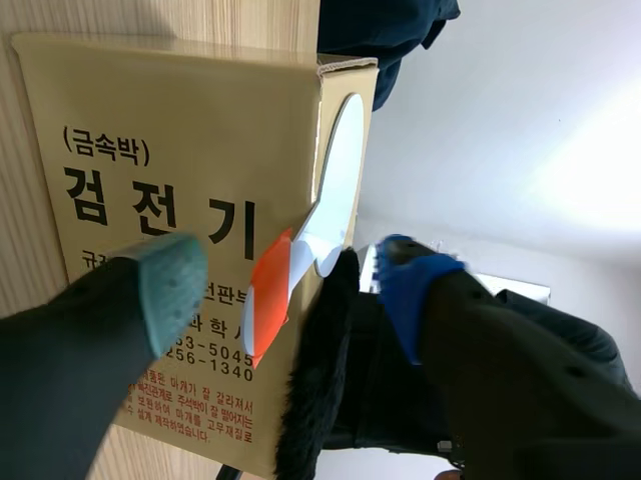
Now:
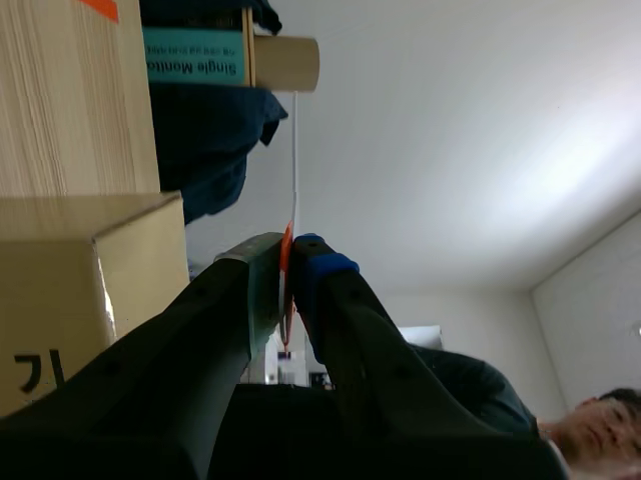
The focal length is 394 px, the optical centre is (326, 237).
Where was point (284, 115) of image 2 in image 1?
[454, 15]
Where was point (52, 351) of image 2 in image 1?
[248, 203]
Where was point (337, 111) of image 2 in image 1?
[505, 23]
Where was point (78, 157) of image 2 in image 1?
[254, 17]
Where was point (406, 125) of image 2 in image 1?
[587, 52]
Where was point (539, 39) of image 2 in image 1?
out of view
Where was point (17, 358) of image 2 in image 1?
[212, 202]
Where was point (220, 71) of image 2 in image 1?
out of view
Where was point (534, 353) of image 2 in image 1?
out of view
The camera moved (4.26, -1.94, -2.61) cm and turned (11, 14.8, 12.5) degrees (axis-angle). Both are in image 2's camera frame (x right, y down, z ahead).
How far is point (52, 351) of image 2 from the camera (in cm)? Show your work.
In image 1: (248, 203)
Lens distortion: small
Without the rotation = (248, 203) rotated by (-11, -14.8, -12.5) degrees = (136, 311)
Parallax in x = 136 - 52 = 84 px
Pixels from centre = 136 - 326 = -190 px
Depth = (focal length * move right - pixels from centre * move ahead) / parallax = (394 * 4.26 - (-190) * (-2.61)) / 84 = (1678.44 - 495.9) / 84 = 1182.54 / 84 = 14.1 cm
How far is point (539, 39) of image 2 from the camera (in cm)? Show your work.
In image 1: out of view, so can't triangulate
Depth ≈ 100.1 cm
